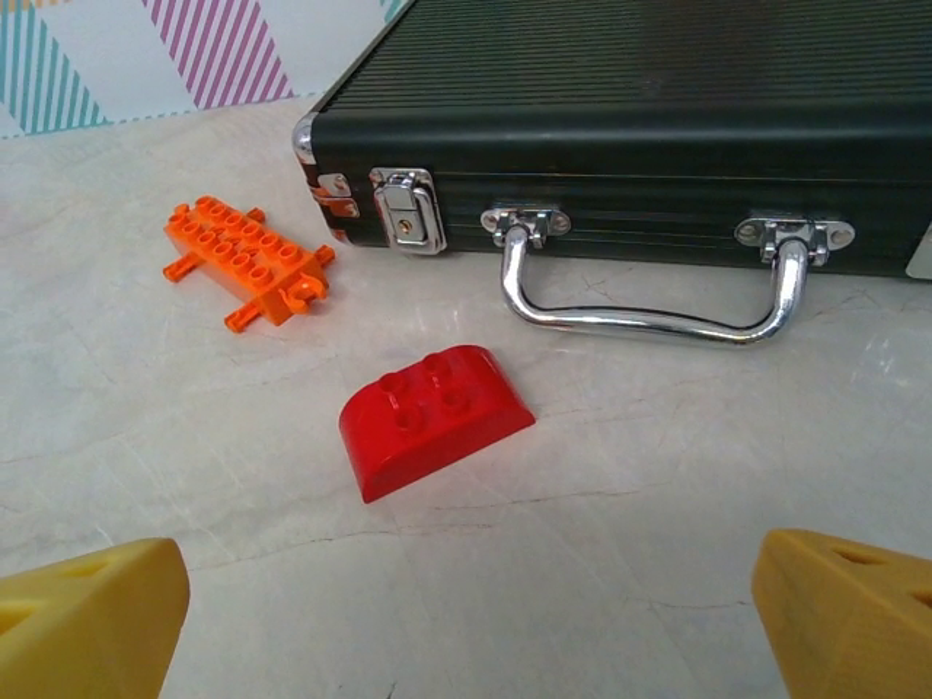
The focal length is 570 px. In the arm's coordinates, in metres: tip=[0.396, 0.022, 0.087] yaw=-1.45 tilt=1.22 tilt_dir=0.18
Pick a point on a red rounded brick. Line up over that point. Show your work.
Red rounded brick: at (434, 420)
Going straight down, the gripper lands at: (514, 684)
Error right in the picture: about -0.018 m
Error up in the picture: about 0.073 m
Picture right, in the arm's axes = (cos(yaw), sin(yaw)) = (cos(-1.45), sin(-1.45)) = (0.121, -0.993)
Picture up, in the arm's axes = (-sin(yaw), cos(yaw)) = (0.993, 0.121)
Move = error right * picture right + error up * picture up = -0.018 * (0.121, -0.993) + 0.073 * (0.993, 0.121) = (0.070, 0.027) m
New position = tip + move = (0.396, 0.022) + (0.070, 0.027) = (0.466, 0.049) m
Length of the move = sqrt(0.070^2 + 0.027^2) = 0.075 m
Lined up already (within 0.02 m)? 0.075 >= 0.02, so no
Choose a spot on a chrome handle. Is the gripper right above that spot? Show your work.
Chrome handle: at (648, 319)
Going straight down, the gripper lands at: (514, 684)
Error right in the picture: about 0.058 m
Error up in the picture: about 0.110 m
Picture right, in the arm's axes = (cos(yaw), sin(yaw)) = (cos(-1.45), sin(-1.45)) = (0.121, -0.993)
Picture up, in the arm's axes = (-sin(yaw), cos(yaw)) = (0.993, 0.121)
Move = error right * picture right + error up * picture up = 0.058 * (0.121, -0.993) + 0.110 * (0.993, 0.121) = (0.116, -0.044) m
New position = tip + move = (0.396, 0.022) + (0.116, -0.044) = (0.512, -0.022) m
Length of the move = sqrt(0.116^2 + (-0.044)^2) = 0.124 m
Lined up (within 0.02 m)? 0.124 >= 0.02, so no
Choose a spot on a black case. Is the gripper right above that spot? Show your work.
Black case: at (626, 131)
Going straight down, the gripper lands at: (514, 684)
Error right in the picture: about 0.055 m
Error up in the picture: about 0.147 m
Picture right, in the arm's axes = (cos(yaw), sin(yaw)) = (cos(-1.45), sin(-1.45)) = (0.121, -0.993)
Picture up, in the arm's axes = (-sin(yaw), cos(yaw)) = (0.993, 0.121)
Move = error right * picture right + error up * picture up = 0.055 * (0.121, -0.993) + 0.147 * (0.993, 0.121) = (0.153, -0.037) m
New position = tip + move = (0.396, 0.022) + (0.153, -0.037) = (0.549, -0.015) m
Length of the move = sqrt(0.153^2 + (-0.037)^2) = 0.157 m
Lined up (within 0.02 m)? 0.157 >= 0.02, so no
